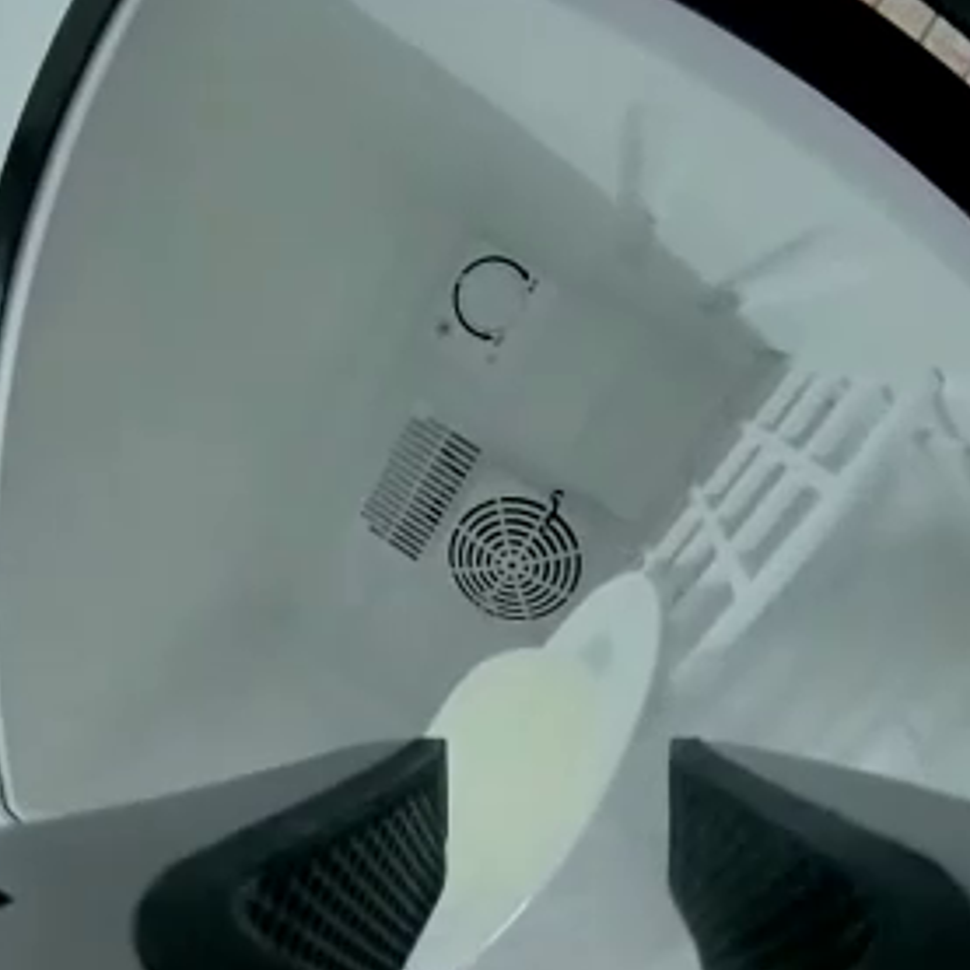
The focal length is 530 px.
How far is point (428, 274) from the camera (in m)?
0.274
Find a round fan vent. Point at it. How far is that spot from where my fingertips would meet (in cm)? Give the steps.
Where the fingertips would meet: pixel (508, 736), depth: about 10.7 cm
Round fan vent: pixel (513, 551), depth: about 30.6 cm
Forward = object depth - fingertip depth = 30.6 - 10.7 = 19.9 cm
Right of the fingertips: about -0.9 cm
Down from the fingertips: about -1.5 cm
Straight-line distance = sqrt(forward^2 + right^2 + down^2) = sqrt(19.9^2 + (-0.9)^2 + (-1.5)^2) = 20.0 cm
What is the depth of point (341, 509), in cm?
32.2
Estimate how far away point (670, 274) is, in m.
0.192
